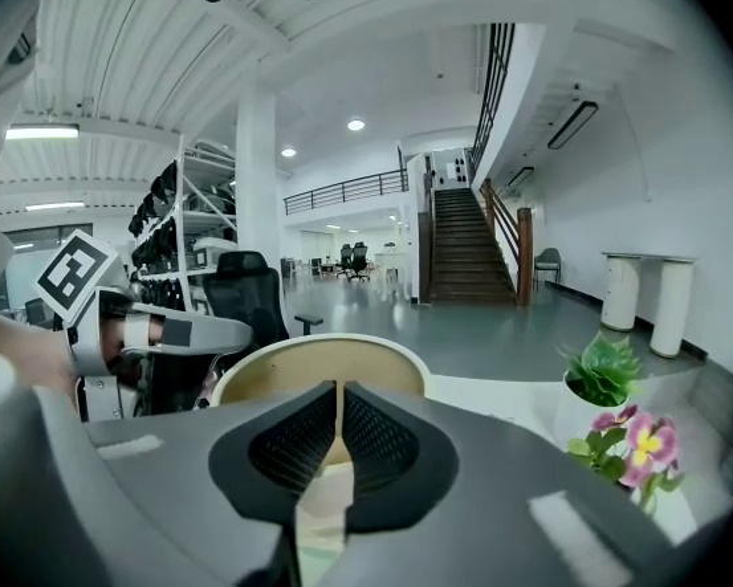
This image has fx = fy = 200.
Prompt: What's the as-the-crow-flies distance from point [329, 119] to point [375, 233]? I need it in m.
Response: 3.257 m

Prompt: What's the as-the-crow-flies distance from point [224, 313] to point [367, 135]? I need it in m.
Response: 5.997 m

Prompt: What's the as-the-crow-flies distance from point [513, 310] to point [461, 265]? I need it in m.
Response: 1.100 m

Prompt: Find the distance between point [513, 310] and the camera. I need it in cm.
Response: 219.1 cm

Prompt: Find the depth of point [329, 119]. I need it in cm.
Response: 385.0 cm

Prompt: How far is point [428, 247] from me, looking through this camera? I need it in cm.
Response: 267.2 cm

